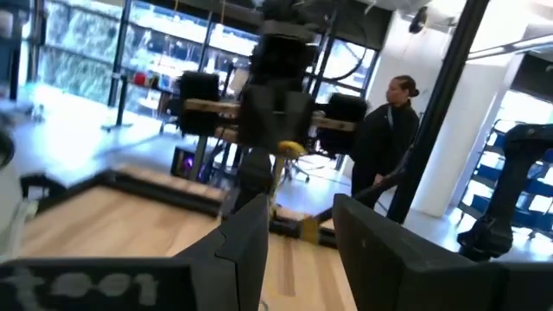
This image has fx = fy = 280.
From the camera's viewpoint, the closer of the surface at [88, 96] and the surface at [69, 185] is the surface at [69, 185].
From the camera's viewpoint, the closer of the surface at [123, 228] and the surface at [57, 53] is the surface at [123, 228].
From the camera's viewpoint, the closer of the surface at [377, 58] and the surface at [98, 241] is the surface at [98, 241].
